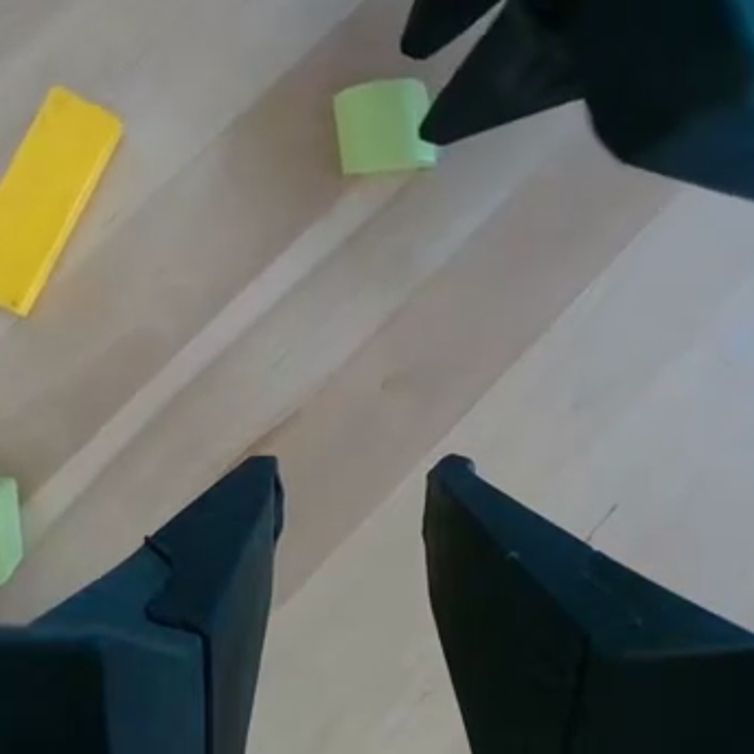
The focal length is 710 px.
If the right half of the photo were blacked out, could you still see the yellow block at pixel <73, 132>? yes
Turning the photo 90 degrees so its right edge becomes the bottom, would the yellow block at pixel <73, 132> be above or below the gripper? above
